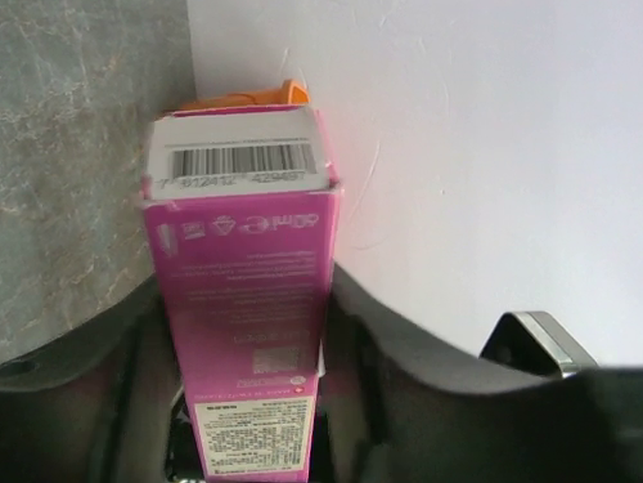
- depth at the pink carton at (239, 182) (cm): 9.4
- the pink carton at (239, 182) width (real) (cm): 3.6
